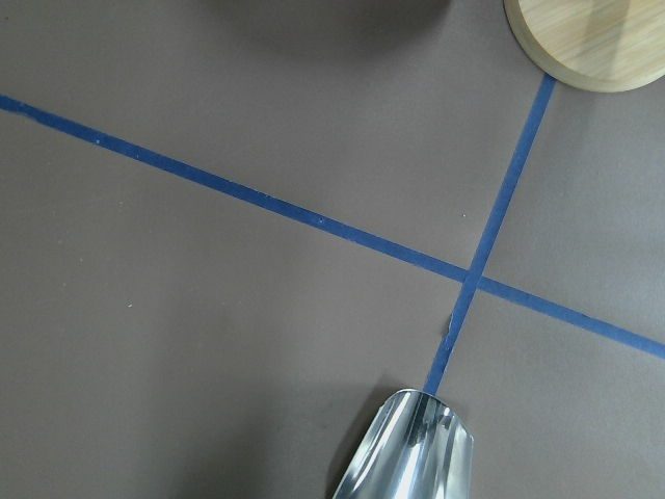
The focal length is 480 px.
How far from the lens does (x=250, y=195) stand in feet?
1.13

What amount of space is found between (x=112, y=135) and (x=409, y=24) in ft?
0.75

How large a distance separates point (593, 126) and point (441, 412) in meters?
0.23

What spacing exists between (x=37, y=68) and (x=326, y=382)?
306 mm

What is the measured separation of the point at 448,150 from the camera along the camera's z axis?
348 millimetres

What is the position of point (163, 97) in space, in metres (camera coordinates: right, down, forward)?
(-0.122, -0.108, 0.344)

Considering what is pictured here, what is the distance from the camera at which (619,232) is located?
0.35m

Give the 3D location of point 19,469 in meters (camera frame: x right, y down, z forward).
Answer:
(-0.227, 0.160, 0.344)

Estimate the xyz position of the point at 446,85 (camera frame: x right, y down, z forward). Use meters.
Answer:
(0.081, -0.117, 0.348)

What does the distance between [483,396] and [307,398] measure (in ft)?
0.42

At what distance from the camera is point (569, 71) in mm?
339

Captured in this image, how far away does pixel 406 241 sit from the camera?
348 mm

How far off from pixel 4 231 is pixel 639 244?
1.508ft

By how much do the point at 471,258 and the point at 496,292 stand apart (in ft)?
0.10

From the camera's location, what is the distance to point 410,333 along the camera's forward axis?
349 millimetres

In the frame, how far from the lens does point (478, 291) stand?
34.9 centimetres

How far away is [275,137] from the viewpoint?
1.134 ft

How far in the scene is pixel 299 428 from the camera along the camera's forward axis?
34.8cm
